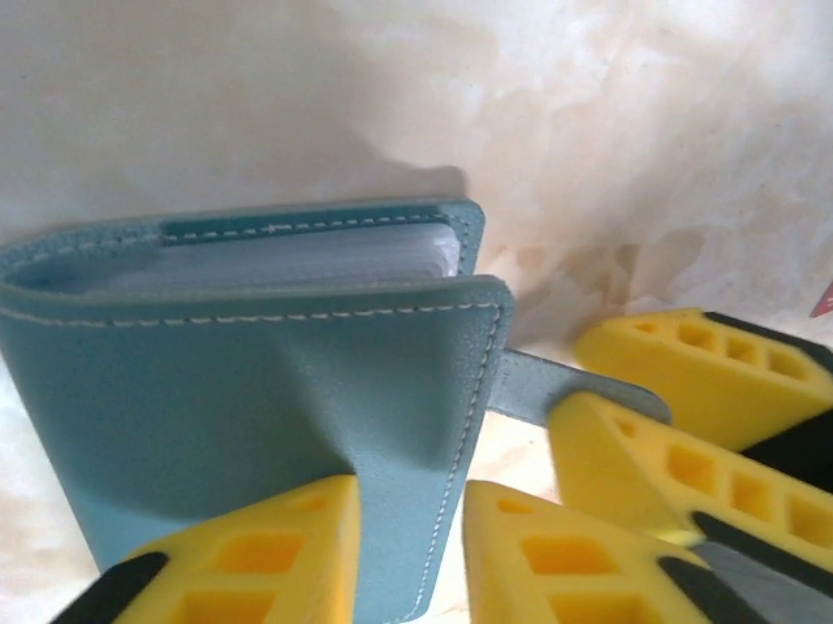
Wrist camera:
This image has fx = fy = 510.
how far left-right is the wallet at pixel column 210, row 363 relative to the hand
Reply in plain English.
My estimate is 0.028 m to the left.
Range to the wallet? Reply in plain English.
I'd estimate 0.070 m.
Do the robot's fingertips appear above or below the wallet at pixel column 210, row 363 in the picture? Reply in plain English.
The robot's fingertips appear below the wallet at pixel column 210, row 363 in the picture.
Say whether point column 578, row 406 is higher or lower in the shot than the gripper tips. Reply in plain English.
Point column 578, row 406 is higher in the shot.
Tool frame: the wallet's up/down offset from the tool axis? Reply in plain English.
Just 0.035 m up.
